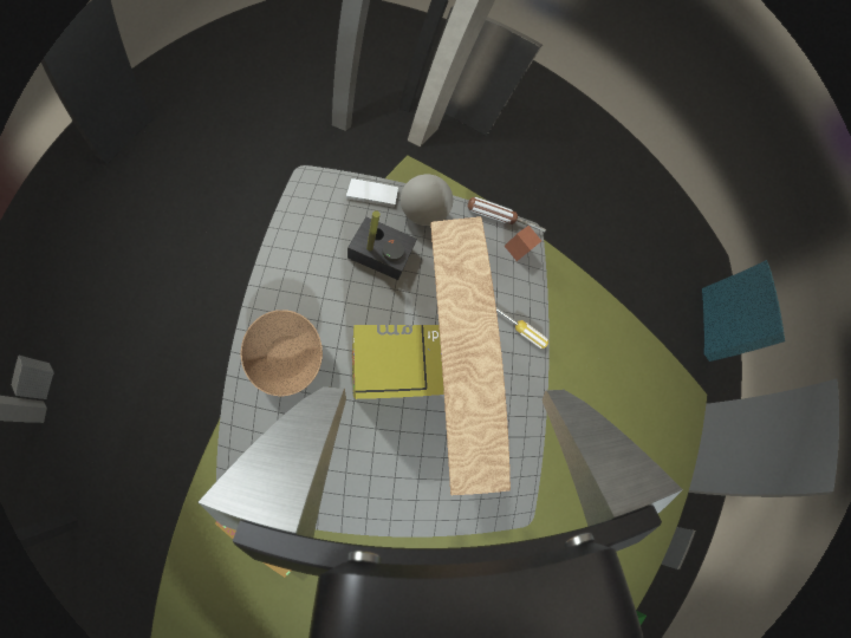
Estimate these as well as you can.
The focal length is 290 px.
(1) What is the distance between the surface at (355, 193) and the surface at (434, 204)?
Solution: 0.11m
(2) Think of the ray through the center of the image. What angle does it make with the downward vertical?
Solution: 21 degrees
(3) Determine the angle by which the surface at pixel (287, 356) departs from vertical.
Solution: 90 degrees
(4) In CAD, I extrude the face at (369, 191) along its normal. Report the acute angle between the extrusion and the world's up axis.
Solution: 0 degrees
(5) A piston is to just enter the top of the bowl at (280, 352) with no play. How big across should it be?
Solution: 0.08m
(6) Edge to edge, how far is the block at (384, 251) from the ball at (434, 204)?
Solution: 0.02m
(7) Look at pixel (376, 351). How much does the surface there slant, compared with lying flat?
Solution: 0 degrees
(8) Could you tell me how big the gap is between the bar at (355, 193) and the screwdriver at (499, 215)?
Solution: 0.10m
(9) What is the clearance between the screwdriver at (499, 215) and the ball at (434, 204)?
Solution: 0.04m
